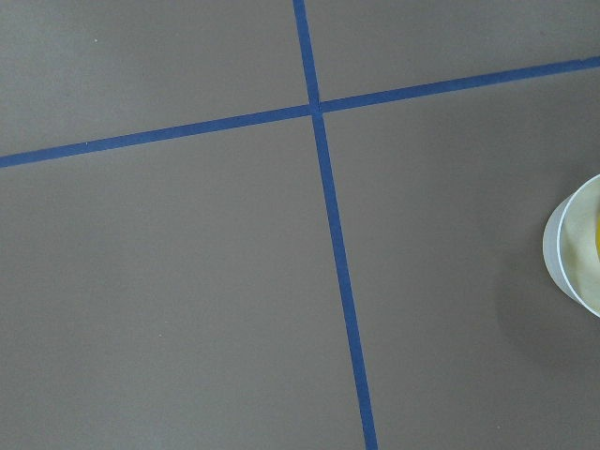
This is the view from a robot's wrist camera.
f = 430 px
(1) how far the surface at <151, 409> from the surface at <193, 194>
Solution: approx. 19.2 cm
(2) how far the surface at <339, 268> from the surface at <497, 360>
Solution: approx. 15.4 cm
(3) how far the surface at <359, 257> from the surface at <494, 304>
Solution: approx. 12.1 cm
